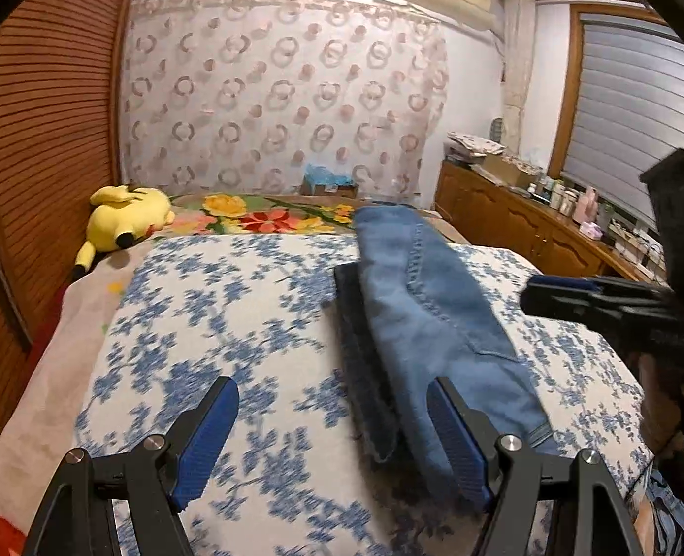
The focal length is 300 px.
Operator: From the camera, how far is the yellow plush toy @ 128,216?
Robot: 28.1 in
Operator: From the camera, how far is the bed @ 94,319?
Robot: 19.8 in
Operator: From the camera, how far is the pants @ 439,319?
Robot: 8.1 in
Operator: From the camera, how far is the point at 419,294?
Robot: 8.8 in
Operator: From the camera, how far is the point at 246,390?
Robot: 8.3 in
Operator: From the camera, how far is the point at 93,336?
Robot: 18.5 in
